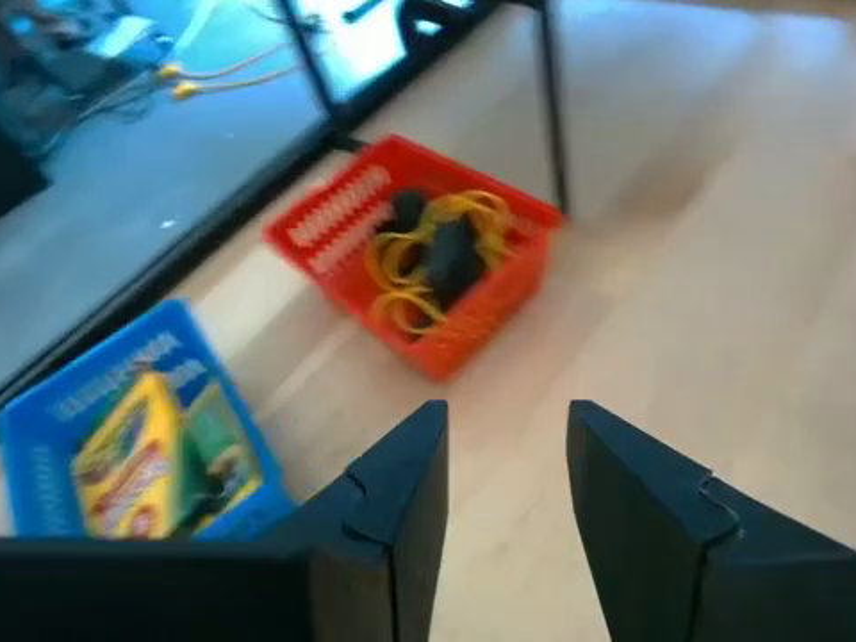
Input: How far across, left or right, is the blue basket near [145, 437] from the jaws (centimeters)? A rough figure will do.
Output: Left: 17 cm.
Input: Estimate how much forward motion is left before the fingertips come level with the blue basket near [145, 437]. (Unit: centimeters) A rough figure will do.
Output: 17 cm.
